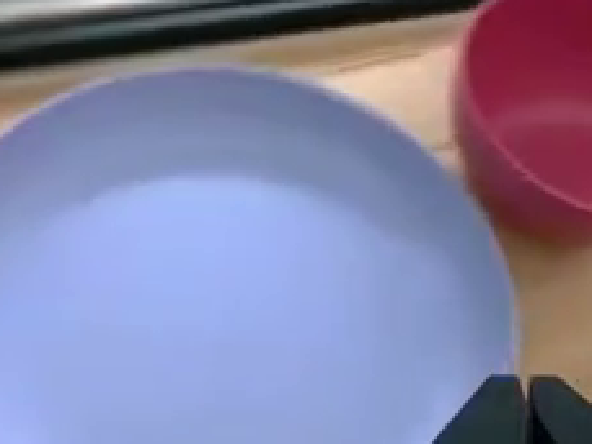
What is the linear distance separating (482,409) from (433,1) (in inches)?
18.09

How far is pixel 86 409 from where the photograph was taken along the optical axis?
36.4 centimetres

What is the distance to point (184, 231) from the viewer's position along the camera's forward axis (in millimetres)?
415

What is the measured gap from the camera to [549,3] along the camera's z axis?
44.6 centimetres

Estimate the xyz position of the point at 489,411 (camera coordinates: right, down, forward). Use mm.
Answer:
(21, 21, 90)

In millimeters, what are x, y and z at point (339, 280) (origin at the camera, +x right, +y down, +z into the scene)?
(23, 29, 412)

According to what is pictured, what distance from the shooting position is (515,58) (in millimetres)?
453

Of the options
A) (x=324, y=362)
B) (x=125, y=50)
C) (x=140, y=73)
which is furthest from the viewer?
(x=125, y=50)

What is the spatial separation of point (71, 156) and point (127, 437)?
13.4 centimetres

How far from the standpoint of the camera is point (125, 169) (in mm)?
422

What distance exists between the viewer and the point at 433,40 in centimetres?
51.5

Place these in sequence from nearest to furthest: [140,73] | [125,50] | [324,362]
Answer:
[324,362] < [140,73] < [125,50]

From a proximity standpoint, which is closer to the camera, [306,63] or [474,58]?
[474,58]

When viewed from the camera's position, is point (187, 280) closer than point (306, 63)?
Yes

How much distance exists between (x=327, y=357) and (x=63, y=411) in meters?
0.113

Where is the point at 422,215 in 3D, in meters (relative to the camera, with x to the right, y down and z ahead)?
(0.065, -0.003, 0.421)

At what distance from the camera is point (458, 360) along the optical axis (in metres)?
0.384

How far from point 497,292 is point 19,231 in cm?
21.5

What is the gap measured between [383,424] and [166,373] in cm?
9.8

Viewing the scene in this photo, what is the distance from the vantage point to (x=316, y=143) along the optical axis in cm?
43.6

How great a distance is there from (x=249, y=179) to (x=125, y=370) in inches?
4.50

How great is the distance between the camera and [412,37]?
51.3cm
